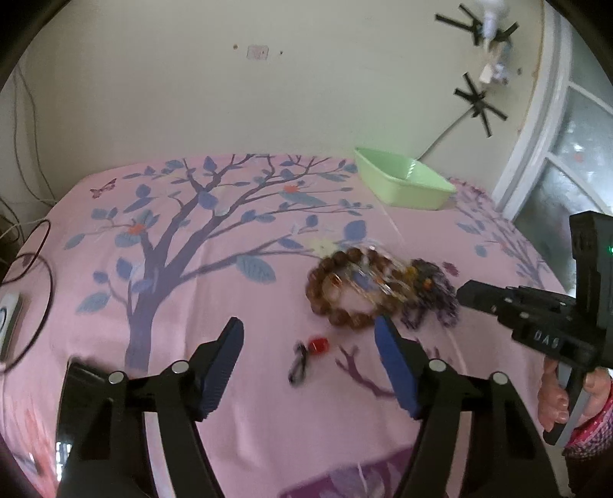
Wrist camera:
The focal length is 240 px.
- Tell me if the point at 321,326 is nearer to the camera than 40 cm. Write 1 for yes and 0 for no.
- 1
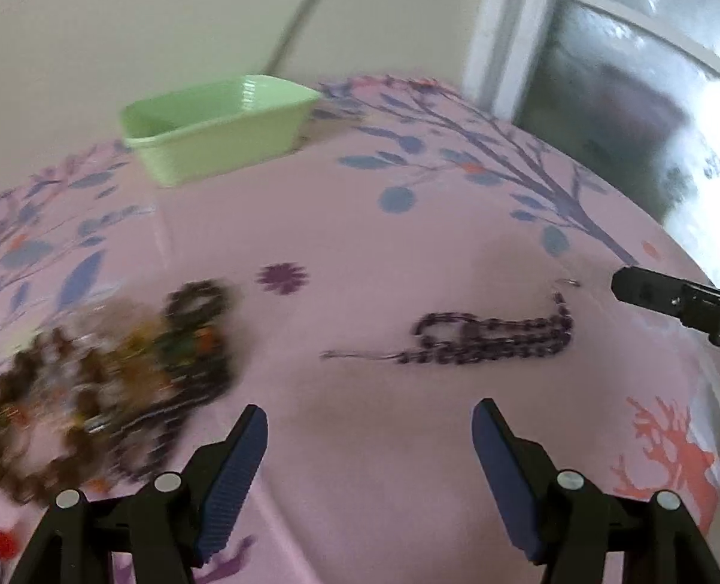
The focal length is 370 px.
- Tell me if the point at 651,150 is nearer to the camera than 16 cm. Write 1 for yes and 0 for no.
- 0
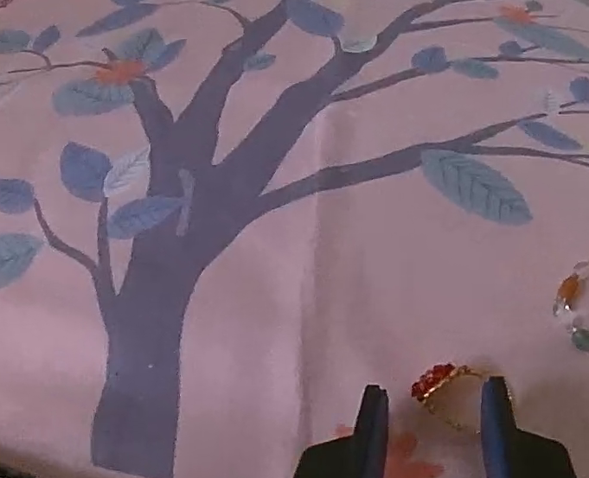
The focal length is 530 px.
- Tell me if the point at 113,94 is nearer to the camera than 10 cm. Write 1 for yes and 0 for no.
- 0
